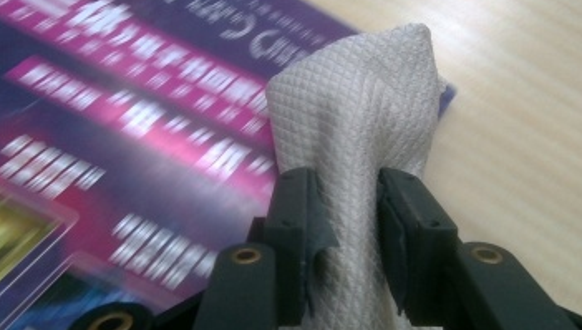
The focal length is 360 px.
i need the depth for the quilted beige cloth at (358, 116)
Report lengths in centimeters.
Roughly 9.3 cm from the viewpoint.

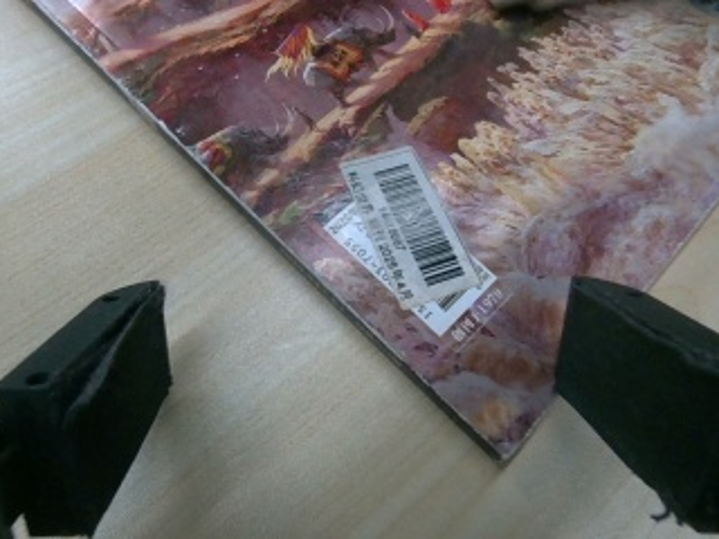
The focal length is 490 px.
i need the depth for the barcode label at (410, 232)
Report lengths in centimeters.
Roughly 11.4 cm from the viewpoint.

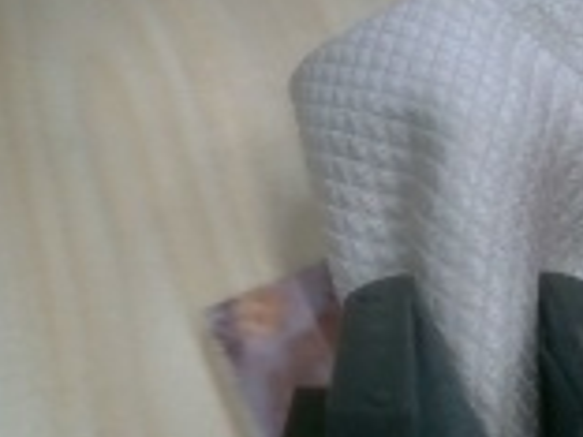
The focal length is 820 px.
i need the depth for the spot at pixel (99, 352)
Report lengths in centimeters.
Roughly 12.7 cm from the viewpoint.

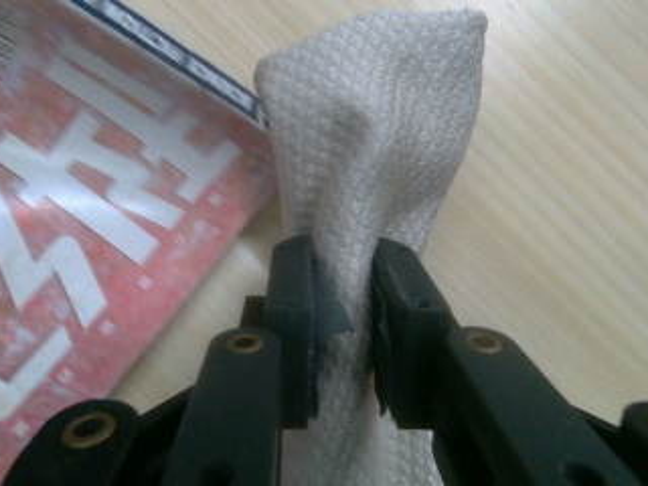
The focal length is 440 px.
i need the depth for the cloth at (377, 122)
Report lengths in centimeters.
Roughly 8.9 cm from the viewpoint.

